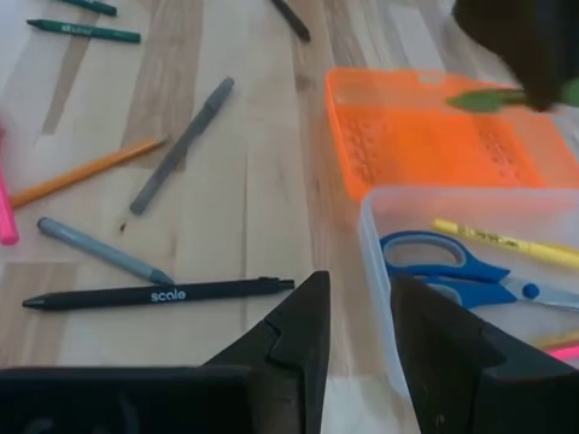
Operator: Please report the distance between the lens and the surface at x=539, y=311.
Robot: 10.4 inches
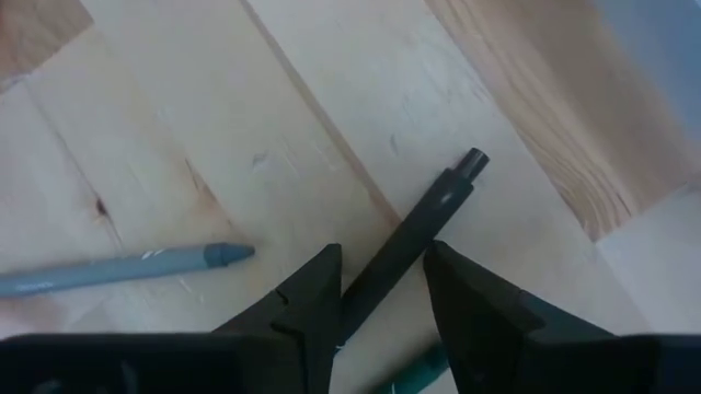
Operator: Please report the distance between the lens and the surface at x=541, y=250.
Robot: 3.6 inches
